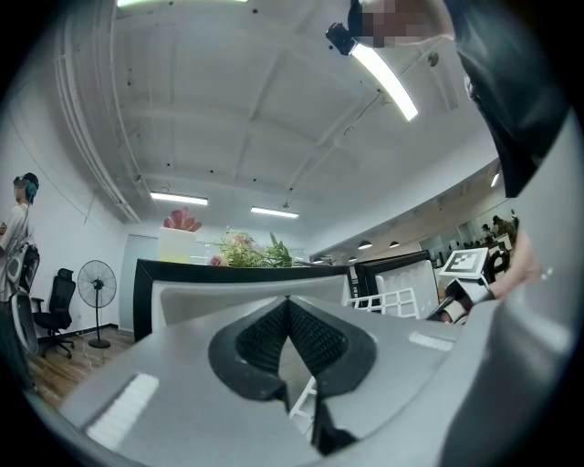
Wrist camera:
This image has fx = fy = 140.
**Question:** Estimate the camera's range to the spot at pixel (x=245, y=163). (Unit: feet) Tell me briefly.
**Answer:** Estimated at 10.0 feet.

**Question:** Out of the spot at pixel (x=282, y=173) and the spot at pixel (x=347, y=246), which is closer in? Tell me briefly.
**Answer:** The spot at pixel (x=282, y=173) is closest.

**Question:** Depth estimate for the spot at pixel (x=325, y=283), please. (Unit: feet) Tell me briefly.
**Answer:** The depth is 0.9 feet.

